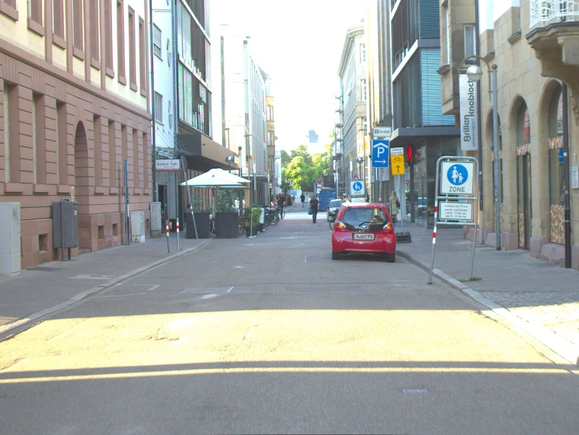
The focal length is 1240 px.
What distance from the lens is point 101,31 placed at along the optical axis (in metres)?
36.3

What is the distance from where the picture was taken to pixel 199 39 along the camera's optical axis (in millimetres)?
64384

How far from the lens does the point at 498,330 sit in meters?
14.7

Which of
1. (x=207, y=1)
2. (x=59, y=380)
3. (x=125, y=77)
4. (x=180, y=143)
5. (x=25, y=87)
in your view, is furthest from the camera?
(x=207, y=1)

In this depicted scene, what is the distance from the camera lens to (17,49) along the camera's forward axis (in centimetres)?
2602

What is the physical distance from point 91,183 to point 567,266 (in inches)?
635

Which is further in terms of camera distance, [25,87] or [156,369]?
[25,87]

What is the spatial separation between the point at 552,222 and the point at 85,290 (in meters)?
10.4

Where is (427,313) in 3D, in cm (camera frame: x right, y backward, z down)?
(187, -1686, 129)

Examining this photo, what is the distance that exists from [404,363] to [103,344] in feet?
12.6

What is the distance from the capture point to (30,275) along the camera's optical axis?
25549 millimetres

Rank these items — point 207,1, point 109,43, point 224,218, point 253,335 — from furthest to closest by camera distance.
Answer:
point 207,1 > point 224,218 > point 109,43 > point 253,335

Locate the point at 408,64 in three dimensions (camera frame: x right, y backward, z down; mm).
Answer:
(6257, -65156, -8000)

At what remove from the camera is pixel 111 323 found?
16457mm

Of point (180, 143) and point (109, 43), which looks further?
point (180, 143)

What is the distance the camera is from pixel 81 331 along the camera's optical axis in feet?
51.3

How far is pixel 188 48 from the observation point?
59398 mm

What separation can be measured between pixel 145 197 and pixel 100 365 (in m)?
32.8

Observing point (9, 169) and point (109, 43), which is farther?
point (109, 43)

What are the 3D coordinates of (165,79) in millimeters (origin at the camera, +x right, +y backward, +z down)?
(-5207, -52064, -5751)

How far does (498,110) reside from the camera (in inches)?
1339

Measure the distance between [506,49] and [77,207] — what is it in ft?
40.5

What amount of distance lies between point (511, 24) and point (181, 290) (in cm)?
1375
